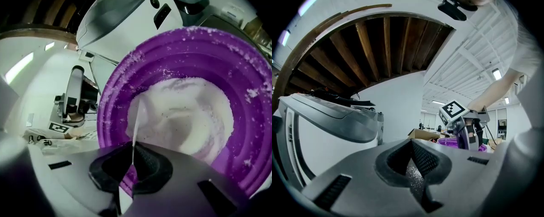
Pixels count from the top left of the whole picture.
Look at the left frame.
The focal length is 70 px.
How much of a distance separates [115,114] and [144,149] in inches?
2.27

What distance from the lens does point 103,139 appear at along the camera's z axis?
9.0 cm

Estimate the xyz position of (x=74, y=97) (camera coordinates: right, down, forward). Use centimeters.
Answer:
(-12.2, -2.2, 10.9)

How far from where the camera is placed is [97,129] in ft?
0.258

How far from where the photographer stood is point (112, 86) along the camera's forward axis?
0.064 m

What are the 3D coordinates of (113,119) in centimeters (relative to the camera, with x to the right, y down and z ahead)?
(-3.0, 1.4, 9.0)

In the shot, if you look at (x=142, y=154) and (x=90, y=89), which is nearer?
(x=142, y=154)

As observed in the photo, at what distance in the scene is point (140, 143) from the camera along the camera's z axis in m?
0.094

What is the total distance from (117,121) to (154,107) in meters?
0.062

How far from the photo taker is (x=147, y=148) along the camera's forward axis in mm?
78

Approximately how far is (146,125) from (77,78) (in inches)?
5.86

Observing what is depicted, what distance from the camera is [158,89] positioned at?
0.339ft

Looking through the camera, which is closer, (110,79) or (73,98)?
(110,79)

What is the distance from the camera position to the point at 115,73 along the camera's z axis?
5.5 cm

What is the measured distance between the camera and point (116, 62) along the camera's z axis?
39.3cm

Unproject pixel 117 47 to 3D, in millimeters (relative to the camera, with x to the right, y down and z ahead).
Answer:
(-72, -248, 221)

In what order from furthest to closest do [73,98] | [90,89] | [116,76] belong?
1. [90,89]
2. [73,98]
3. [116,76]

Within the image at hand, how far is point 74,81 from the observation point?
0.093 metres

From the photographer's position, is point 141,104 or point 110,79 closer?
point 110,79

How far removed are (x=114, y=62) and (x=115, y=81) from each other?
0.473 m

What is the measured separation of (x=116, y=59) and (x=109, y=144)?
0.409m

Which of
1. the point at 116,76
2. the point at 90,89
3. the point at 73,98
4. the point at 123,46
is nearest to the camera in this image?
the point at 116,76
